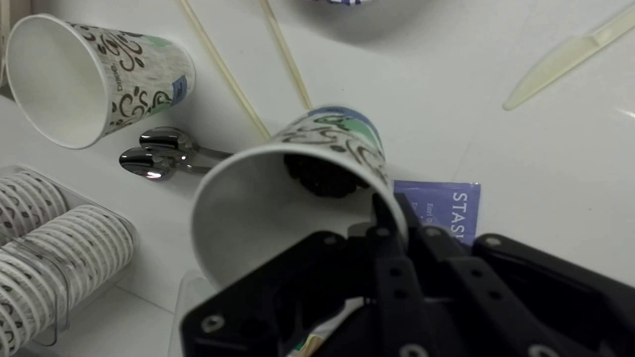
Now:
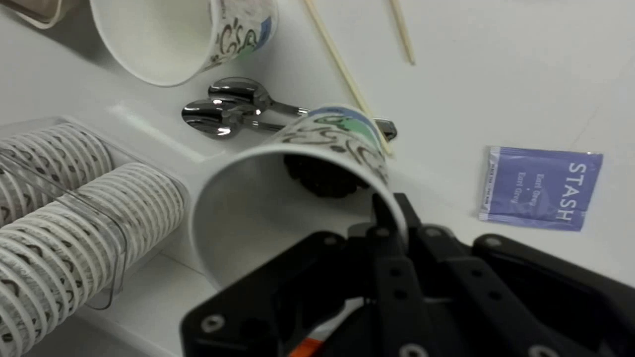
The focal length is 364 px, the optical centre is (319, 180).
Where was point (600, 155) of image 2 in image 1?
[478, 185]
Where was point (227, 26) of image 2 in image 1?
[125, 95]
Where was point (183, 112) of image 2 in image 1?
[121, 159]
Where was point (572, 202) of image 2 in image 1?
[461, 227]
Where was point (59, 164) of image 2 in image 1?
[12, 212]
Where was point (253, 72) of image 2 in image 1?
[178, 121]
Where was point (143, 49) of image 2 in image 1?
[60, 116]
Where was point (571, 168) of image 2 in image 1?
[455, 197]
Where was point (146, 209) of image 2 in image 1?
[92, 249]
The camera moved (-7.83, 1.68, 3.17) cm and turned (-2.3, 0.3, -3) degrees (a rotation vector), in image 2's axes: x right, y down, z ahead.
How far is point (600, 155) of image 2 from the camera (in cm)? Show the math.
In image 1: (478, 185)
Lens distortion: small
With the camera's turn undone = (478, 185) rotated by (2.3, -0.3, 3) degrees = (476, 179)
Shift in x = 476 - 600 = -124 px
Pixels from centre = 476 - 319 = 157 px
Depth = (focal length · move right - pixels from centre · move ahead) / shift = (364 · (-7.83) - 157 · 3.17) / (-124) = (-2850.12 - 497.69) / (-124) = -3347.81 / (-124) = 27.0 cm
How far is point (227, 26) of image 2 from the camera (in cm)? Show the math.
In image 1: (125, 95)
Lens distortion: small
With the camera's turn undone = (125, 95) rotated by (2.3, -0.3, 3) degrees = (126, 69)
Shift in x = 126 - 227 = -101 px
Pixels from centre = 126 - 319 = -193 px
Depth = (focal length · move right - pixels from centre · move ahead) / shift = (364 · (-7.83) - (-193) · 3.17) / (-101) = (-2850.12 - (-611.81)) / (-101) = -2238.31 / (-101) = 22.2 cm
